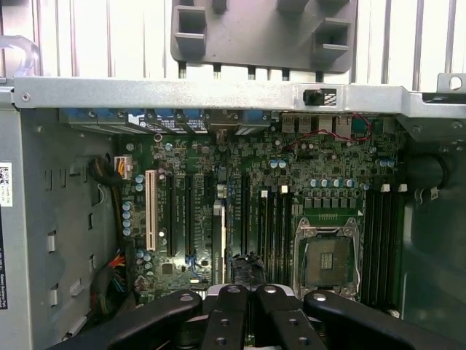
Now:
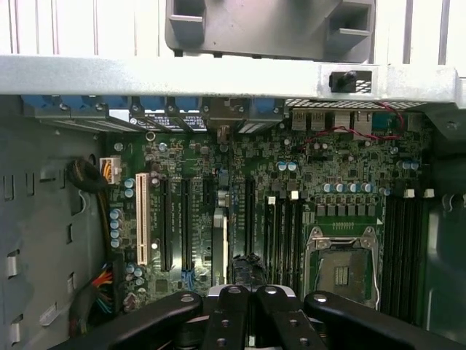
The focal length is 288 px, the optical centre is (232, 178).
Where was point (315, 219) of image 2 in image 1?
[303, 211]
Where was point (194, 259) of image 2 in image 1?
[196, 245]
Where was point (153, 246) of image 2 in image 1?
[161, 234]
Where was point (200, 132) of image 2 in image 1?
[201, 134]
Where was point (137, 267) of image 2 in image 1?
[146, 252]
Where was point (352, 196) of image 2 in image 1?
[336, 190]
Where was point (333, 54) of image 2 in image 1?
[319, 64]
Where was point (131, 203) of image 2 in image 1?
[141, 197]
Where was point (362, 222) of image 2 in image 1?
[344, 213]
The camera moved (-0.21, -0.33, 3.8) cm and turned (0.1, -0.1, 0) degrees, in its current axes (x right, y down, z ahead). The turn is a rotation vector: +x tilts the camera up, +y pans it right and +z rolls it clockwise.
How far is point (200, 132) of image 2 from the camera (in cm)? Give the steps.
Same point in image 1: (201, 134)
Lens distortion: small
Without the rotation = (201, 134) rotated by (-0.1, 0.1, 0) degrees = (202, 135)
Shift in y = 135 - 132 = 3 px, too small to triangulate
Depth ~ 27.2 cm
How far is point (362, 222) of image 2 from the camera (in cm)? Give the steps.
Same point in image 1: (344, 213)
Lens distortion: small
Without the rotation = (344, 213) rotated by (-0.1, 0.1, 0) degrees = (345, 214)
Shift in x = 345 - 362 = -17 px
Pixels from centre = 345 - 232 = 113 px
Depth = (focal length * move right - pixels from centre * move ahead) / shift = (288 * (-0.21) - 113 * 3.8) / (-17) = (-60.48 - 429.4) / (-17) = -489.88 / (-17) = 28.8 cm
